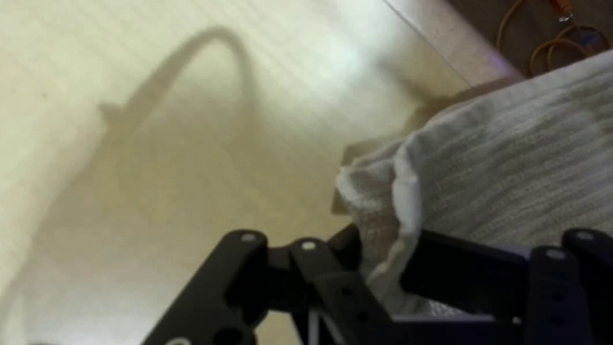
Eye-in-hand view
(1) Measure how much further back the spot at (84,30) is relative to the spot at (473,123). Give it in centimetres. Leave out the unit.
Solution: 3
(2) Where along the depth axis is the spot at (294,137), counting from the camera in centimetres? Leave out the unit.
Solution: 19
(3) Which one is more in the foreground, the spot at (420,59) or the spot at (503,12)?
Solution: spot at (420,59)
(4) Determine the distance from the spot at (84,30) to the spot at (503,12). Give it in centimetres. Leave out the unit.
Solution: 99
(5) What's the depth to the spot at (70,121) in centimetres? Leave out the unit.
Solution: 20
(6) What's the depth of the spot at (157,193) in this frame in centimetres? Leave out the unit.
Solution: 20
